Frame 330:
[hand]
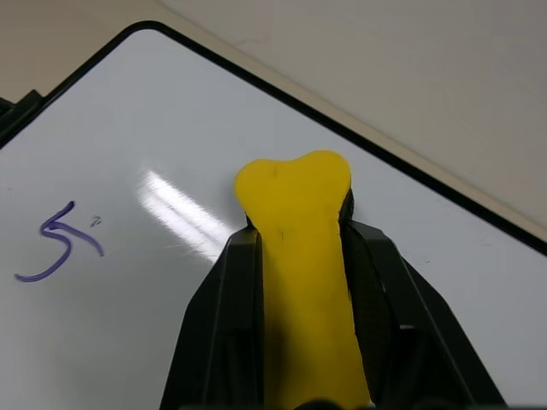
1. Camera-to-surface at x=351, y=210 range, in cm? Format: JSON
{"value_cm": 10.9}
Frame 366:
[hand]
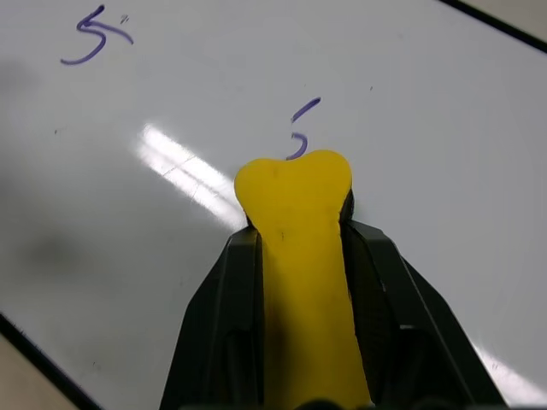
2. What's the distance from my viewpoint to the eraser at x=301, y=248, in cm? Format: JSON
{"value_cm": 9.1}
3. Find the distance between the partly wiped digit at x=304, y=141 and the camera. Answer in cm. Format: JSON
{"value_cm": 12.8}
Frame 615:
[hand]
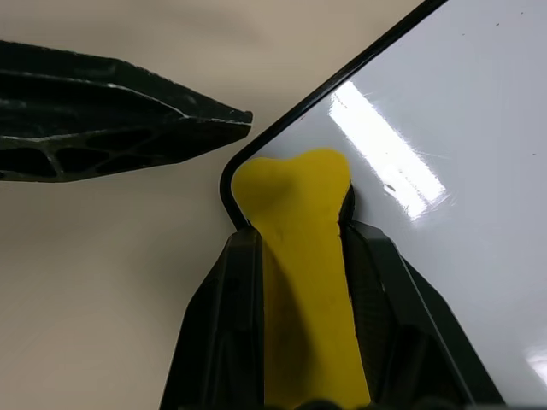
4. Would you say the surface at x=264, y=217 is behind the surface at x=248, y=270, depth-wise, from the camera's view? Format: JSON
{"value": true}
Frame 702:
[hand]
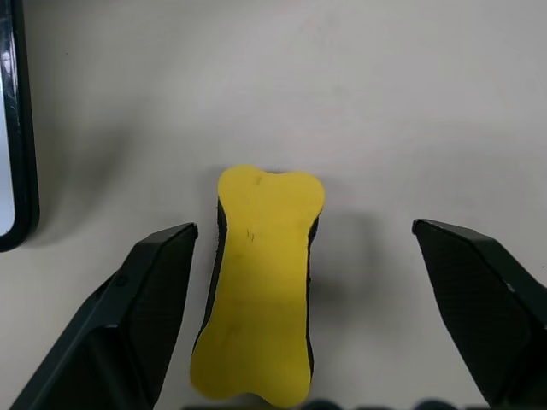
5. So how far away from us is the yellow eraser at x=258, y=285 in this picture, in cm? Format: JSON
{"value_cm": 10.0}
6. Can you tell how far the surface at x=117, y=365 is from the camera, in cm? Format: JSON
{"value_cm": 6.1}
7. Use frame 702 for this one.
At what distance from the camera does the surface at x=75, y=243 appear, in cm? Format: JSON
{"value_cm": 11.4}
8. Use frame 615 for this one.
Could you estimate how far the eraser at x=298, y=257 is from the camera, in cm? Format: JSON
{"value_cm": 9.0}
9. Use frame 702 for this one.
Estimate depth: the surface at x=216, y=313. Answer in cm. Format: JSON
{"value_cm": 9.6}
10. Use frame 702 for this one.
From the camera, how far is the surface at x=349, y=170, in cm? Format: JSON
{"value_cm": 13.3}
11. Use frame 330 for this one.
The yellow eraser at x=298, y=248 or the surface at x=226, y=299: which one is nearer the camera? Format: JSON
{"value": "surface at x=226, y=299"}
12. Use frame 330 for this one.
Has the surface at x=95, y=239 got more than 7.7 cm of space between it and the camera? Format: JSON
{"value": true}
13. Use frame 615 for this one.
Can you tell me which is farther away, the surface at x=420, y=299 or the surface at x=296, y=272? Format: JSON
{"value": "surface at x=296, y=272"}
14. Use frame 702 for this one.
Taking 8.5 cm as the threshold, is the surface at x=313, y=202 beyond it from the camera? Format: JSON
{"value": true}
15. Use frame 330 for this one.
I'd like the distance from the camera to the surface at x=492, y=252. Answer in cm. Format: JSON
{"value_cm": 10.3}
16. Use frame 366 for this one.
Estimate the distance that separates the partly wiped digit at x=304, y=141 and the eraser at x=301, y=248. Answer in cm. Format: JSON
{"value_cm": 5.2}
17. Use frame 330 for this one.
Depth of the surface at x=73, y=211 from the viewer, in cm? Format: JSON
{"value_cm": 11.9}
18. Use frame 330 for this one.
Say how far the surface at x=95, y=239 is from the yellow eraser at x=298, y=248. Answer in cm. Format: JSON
{"value_cm": 7.2}
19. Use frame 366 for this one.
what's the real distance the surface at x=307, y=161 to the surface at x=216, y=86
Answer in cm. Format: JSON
{"value_cm": 5.8}
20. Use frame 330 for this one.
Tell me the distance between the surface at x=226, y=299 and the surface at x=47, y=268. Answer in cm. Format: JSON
{"value_cm": 8.1}
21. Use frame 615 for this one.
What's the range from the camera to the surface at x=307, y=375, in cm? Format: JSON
{"value_cm": 8.5}
